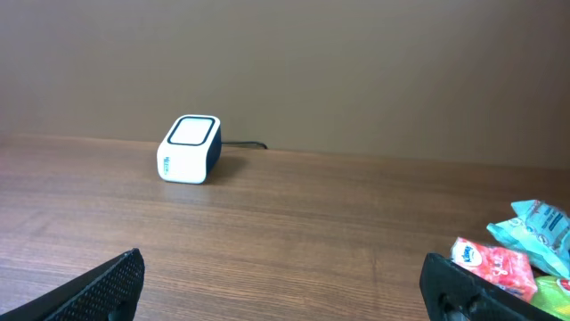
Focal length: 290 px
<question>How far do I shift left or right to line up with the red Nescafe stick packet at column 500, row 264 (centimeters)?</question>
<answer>23.2 cm to the right.</answer>
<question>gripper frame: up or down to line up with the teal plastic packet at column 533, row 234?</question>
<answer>Down.</answer>
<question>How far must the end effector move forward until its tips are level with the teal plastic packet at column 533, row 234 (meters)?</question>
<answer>Approximately 0.192 m.</answer>
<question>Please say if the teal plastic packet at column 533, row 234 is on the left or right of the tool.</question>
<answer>Right.</answer>
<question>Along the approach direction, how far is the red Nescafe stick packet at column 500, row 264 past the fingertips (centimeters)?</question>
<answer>Approximately 16.2 cm.</answer>
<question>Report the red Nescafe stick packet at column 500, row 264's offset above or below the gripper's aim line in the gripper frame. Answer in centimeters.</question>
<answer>15.8 cm down.</answer>
